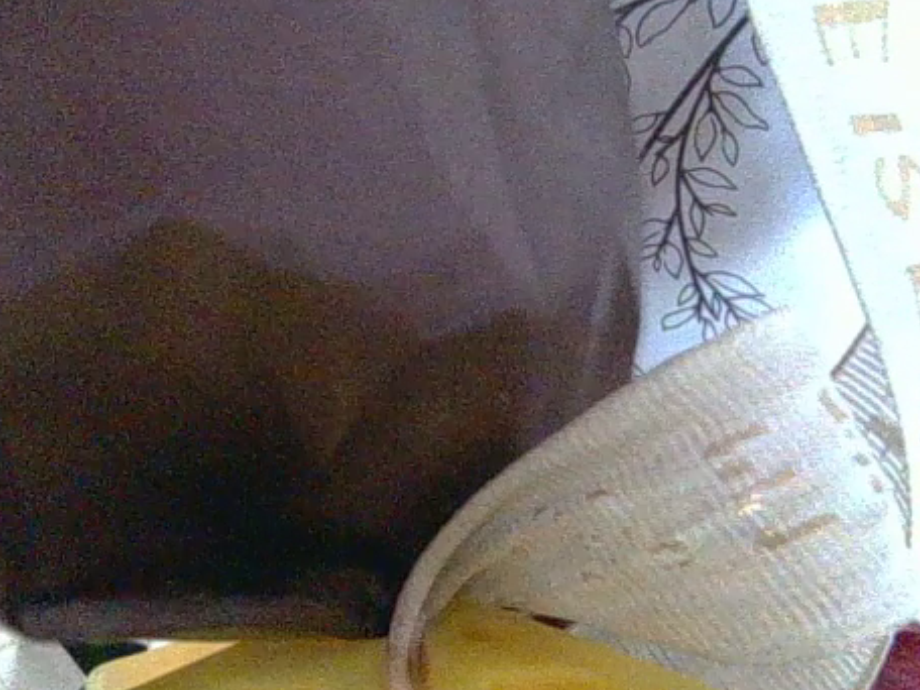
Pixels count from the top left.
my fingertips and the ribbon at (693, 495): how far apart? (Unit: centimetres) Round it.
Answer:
4 centimetres
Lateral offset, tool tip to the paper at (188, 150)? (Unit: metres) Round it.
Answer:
0.02 metres left
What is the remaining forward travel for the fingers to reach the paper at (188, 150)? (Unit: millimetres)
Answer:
11 millimetres
